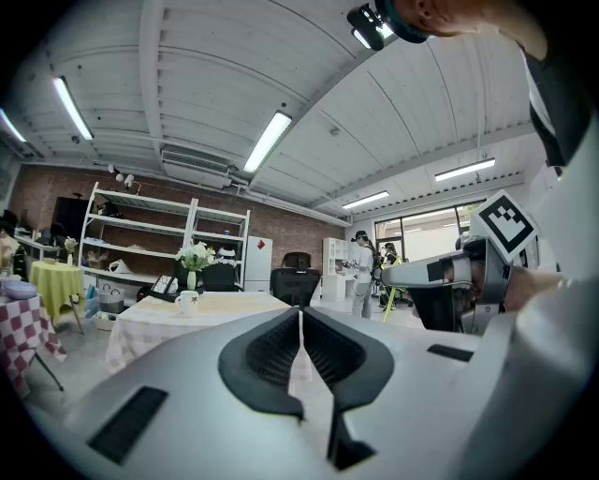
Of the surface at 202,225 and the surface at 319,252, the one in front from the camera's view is the surface at 202,225.
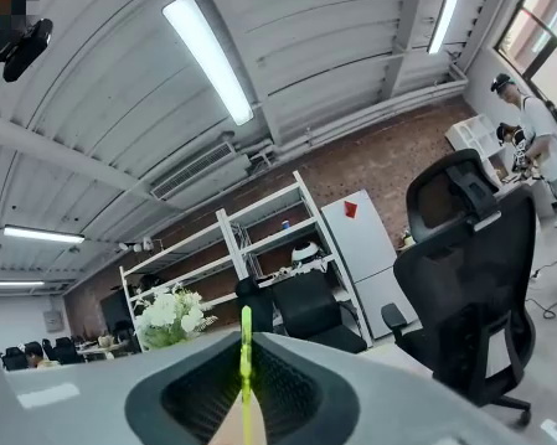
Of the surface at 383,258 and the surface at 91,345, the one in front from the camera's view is the surface at 383,258.
